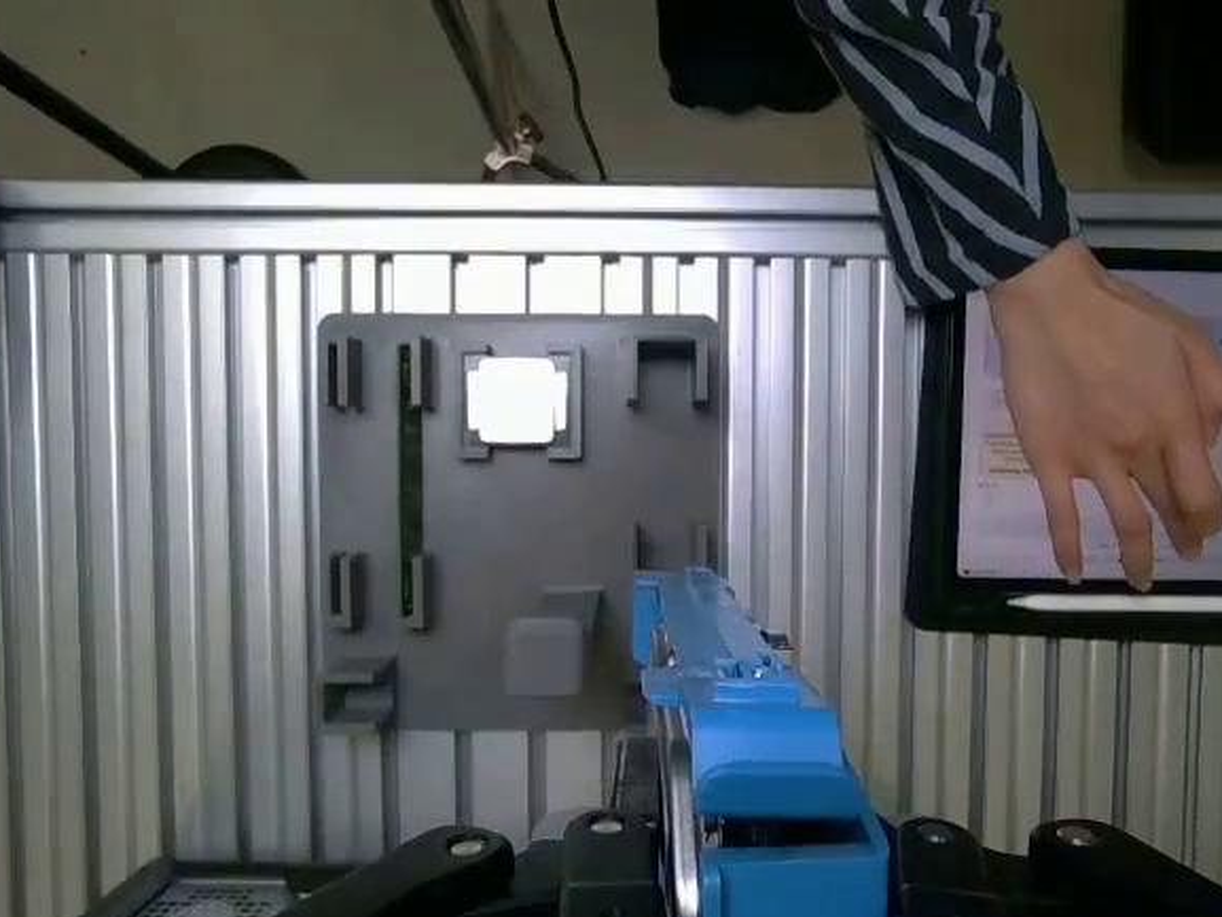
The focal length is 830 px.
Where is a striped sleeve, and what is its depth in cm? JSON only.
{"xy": [968, 181], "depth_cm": 36.3}
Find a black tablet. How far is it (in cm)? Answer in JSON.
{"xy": [981, 562], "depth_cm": 43.4}
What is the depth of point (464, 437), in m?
0.420
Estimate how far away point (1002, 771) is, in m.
0.451
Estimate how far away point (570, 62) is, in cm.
122.5
